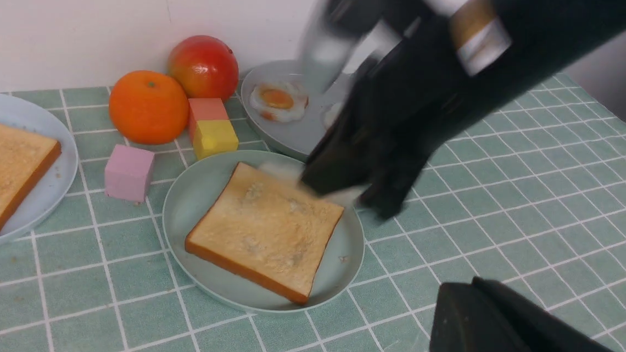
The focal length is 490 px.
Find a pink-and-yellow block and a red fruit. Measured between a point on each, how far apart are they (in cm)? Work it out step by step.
Pink-and-yellow block: pixel (211, 128), depth ≈ 49.2 cm
Red fruit: pixel (203, 67), depth ≈ 51.5 cm
Gap across the image ≈ 6.7 cm
Depth gap = 51.5 − 49.2 = 2.3 cm
Distance = √(gap across the image² + depth gap²) = √(6.7² + 2.3²) = 7.1 cm
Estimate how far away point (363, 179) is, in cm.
30.5
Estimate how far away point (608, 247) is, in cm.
56.2
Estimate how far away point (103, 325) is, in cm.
36.3
